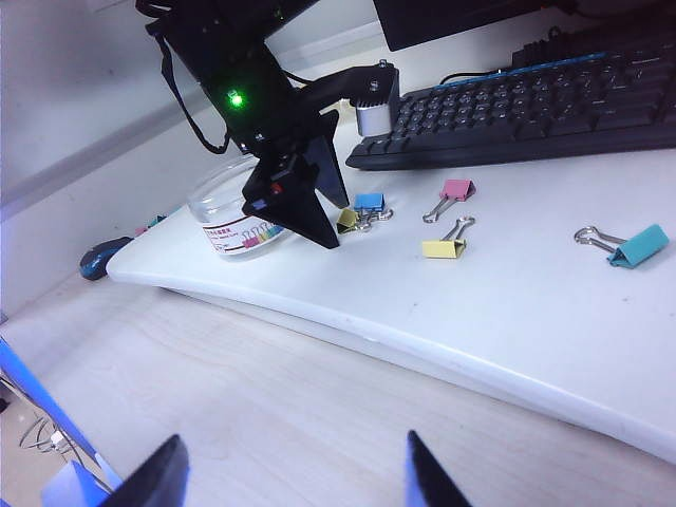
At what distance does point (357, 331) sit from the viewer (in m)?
0.31

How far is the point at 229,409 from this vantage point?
1.226ft

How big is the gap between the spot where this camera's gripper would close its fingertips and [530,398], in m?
0.16

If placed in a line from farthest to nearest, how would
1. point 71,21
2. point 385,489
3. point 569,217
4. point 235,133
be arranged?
point 71,21
point 235,133
point 569,217
point 385,489

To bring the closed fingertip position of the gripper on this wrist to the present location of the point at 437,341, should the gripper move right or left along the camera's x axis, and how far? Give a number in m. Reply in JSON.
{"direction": "right", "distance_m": 0.060}

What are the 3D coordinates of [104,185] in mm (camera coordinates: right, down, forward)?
(-404, -112, 813)

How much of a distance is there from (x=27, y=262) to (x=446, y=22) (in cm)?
69.2

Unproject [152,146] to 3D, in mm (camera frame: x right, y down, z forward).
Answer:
(-344, -190, 865)

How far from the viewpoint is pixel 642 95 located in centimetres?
35.1

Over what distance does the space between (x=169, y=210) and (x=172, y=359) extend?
0.49 meters

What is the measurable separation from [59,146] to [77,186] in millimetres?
68

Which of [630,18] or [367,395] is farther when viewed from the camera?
[630,18]

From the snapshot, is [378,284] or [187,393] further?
[187,393]

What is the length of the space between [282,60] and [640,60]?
64.0cm

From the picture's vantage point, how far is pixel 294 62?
2.848 feet

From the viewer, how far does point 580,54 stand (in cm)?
47.1

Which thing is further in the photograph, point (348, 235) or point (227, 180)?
point (227, 180)

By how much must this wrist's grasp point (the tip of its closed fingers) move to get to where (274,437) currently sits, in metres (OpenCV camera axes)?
(-0.039, 0.091, 0.235)

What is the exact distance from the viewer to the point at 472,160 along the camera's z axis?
0.42 m

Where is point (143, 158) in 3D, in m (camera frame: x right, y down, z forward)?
(-0.356, -0.165, 0.855)

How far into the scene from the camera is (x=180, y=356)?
465 mm

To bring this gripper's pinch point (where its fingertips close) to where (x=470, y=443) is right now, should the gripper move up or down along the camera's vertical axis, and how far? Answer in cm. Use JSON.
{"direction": "down", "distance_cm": 6.9}

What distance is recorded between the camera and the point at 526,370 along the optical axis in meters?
0.23

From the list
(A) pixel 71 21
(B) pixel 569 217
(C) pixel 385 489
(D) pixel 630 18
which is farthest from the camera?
(A) pixel 71 21

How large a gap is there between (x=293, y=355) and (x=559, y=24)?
459 mm

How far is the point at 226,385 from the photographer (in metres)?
0.40

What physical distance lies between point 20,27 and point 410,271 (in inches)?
29.66
